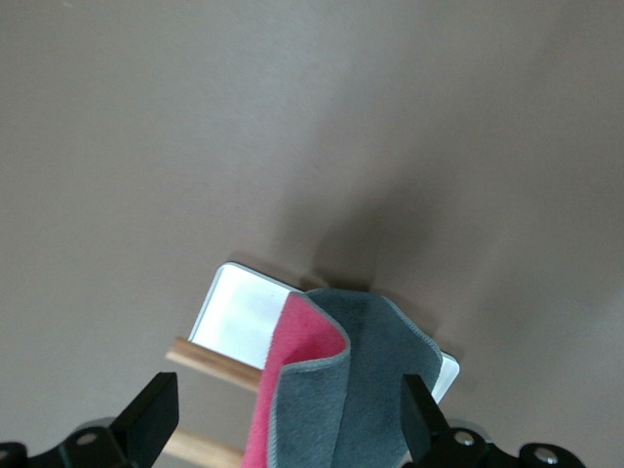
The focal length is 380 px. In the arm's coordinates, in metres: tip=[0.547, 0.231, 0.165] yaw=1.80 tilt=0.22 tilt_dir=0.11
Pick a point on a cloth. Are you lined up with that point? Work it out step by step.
Cloth: at (345, 345)
Going straight down, the gripper lands at: (307, 251)
Offset right in the picture ≈ 0.027 m
Offset up in the picture ≈ -0.023 m
Picture right, in the arm's axes = (cos(yaw), sin(yaw)) = (cos(1.80), sin(1.80)) = (-0.227, 0.974)
Picture up, in the arm's axes = (-sin(yaw), cos(yaw)) = (-0.974, -0.227)
Move = offset right × picture right + offset up × picture up = 0.027 × (-0.227, 0.974) + (-0.023) × (-0.974, -0.227) = (0.016, 0.032) m
Goal = tip + move = (0.547, 0.231) + (0.016, 0.032) = (0.563, 0.263) m
Length of the move = √(0.016² + 0.032²) = 0.036 m
Lined up (within 0.02 m)? 0.036 ≥ 0.02, so no
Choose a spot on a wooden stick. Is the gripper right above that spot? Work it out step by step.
Wooden stick: at (224, 368)
Going straight down, the gripper lands at: (307, 251)
Offset right in the picture ≈ -0.051 m
Offset up in the picture ≈ -0.043 m
Picture right, in the arm's axes = (cos(yaw), sin(yaw)) = (cos(1.80), sin(1.80)) = (-0.227, 0.974)
Picture up, in the arm's axes = (-sin(yaw), cos(yaw)) = (-0.974, -0.227)
Move = offset right × picture right + offset up × picture up = -0.051 × (-0.227, 0.974) + (-0.043) × (-0.974, -0.227) = (0.053, -0.040) m
Goal = tip + move = (0.547, 0.231) + (0.053, -0.040) = (0.600, 0.191) m
Length of the move = √(0.053² + (-0.040)²) = 0.066 m
Lined up (within 0.02 m)? 0.066 ≥ 0.02, so no
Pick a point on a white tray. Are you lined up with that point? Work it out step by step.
White tray: at (241, 309)
Going straight down, the gripper lands at: (307, 251)
Offset right in the picture ≈ -0.060 m
Offset up in the picture ≈ -0.051 m
Picture right, in the arm's axes = (cos(yaw), sin(yaw)) = (cos(1.80), sin(1.80)) = (-0.227, 0.974)
Picture up, in the arm's axes = (-sin(yaw), cos(yaw)) = (-0.974, -0.227)
Move = offset right × picture right + offset up × picture up = -0.060 × (-0.227, 0.974) + (-0.051) × (-0.974, -0.227) = (0.063, -0.047) m
Goal = tip + move = (0.547, 0.231) + (0.063, -0.047) = (0.610, 0.184) m
Length of the move = √(0.063² + (-0.047)²) = 0.079 m
Lined up (within 0.02 m)? 0.079 ≥ 0.02, so no
